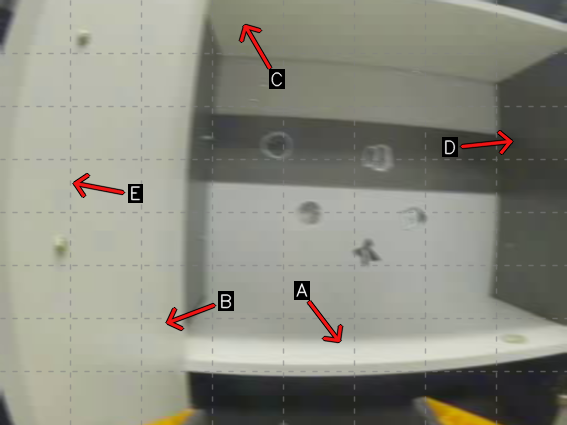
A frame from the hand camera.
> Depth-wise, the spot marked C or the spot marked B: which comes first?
The spot marked B.
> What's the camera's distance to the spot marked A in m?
Approximately 0.426 m.
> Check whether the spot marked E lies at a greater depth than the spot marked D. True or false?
False.
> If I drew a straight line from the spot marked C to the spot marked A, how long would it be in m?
Approximately 0.464 m.
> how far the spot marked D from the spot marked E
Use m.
Approximately 0.643 m.
